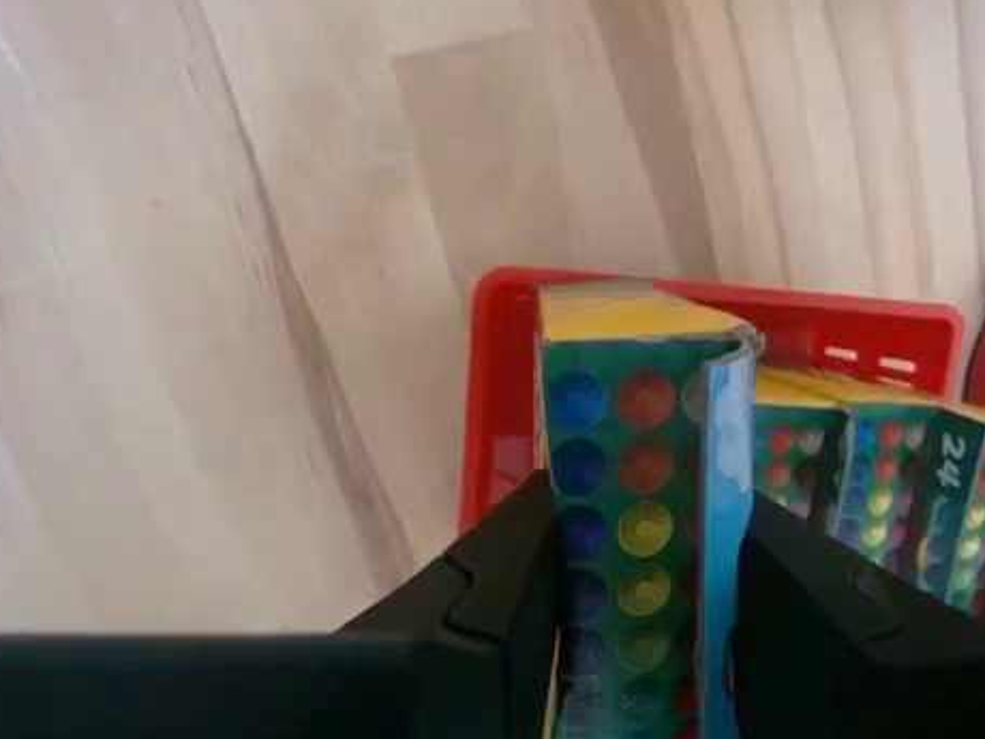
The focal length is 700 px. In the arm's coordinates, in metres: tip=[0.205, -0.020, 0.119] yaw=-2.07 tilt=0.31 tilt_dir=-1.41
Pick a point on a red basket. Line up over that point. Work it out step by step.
Red basket: pixel (887, 341)
Where the gripper would land: (645, 497)
Offset right in the picture ~ 0.110 m
Offset up in the picture ~ 0.012 m
Picture right, in the arm's axes = (cos(yaw), sin(yaw)) = (cos(-2.07), sin(-2.07)) = (-0.479, -0.878)
Picture up, in the arm's axes = (-sin(yaw), cos(yaw)) = (0.878, -0.479)
Move = offset right * picture right + offset up * picture up = 0.110 * (-0.479, -0.878) + 0.012 * (0.878, -0.479) = (-0.042, -0.102) m
Goal = tip + move = (0.205, -0.020) + (-0.042, -0.102) = (0.163, -0.122) m
Distance to move = sqrt((-0.042)**2 + (-0.102)**2) = 0.110 m
Lined up before moving (within 0.02 m)? 0.110 >= 0.02, so no
